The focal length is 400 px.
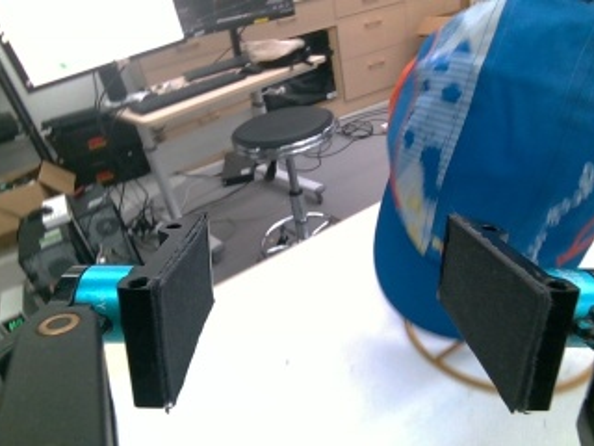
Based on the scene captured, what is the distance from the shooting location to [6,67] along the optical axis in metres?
2.31

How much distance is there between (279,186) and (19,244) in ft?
4.02

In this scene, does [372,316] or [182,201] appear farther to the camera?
[182,201]

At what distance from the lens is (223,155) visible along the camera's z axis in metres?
2.66

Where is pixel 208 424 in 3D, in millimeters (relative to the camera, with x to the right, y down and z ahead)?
(-72, 164, 325)

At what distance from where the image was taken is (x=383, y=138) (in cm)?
248.5

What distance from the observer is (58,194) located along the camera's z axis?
2.19 m

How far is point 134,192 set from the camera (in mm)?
2466

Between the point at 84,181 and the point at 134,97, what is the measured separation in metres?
1.27

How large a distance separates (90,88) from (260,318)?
2.77 meters

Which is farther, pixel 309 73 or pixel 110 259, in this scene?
pixel 309 73

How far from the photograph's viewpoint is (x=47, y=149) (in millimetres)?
2477

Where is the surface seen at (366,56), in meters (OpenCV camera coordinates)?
(0.504, -1.205, 2.925)

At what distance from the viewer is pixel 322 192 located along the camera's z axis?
1.95m

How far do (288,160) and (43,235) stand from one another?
0.88 meters

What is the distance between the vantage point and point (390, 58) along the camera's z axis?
3.02m

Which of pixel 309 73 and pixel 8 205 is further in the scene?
pixel 309 73

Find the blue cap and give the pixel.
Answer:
[535, 140]
